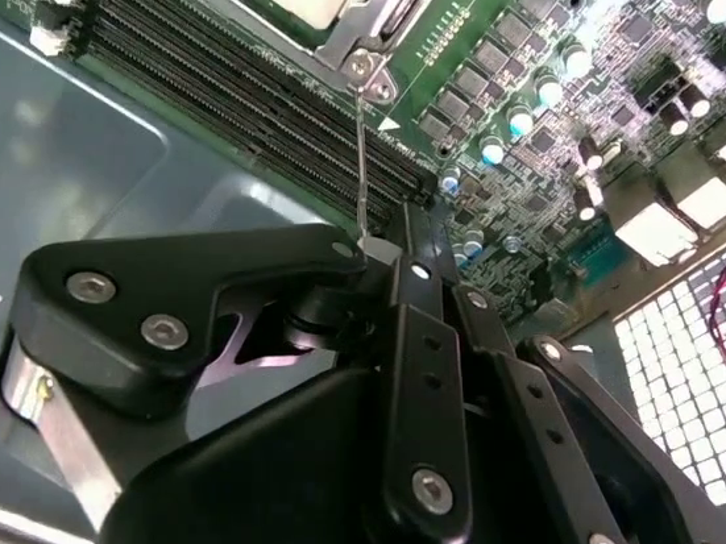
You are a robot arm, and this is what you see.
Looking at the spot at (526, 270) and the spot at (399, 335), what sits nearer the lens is the spot at (399, 335).
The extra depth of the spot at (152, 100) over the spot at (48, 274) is 0.13 m.
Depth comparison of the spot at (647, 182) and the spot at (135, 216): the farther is the spot at (135, 216).
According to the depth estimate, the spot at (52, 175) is 0.22 m from the camera.
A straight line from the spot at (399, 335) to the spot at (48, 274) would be 0.05 m long.
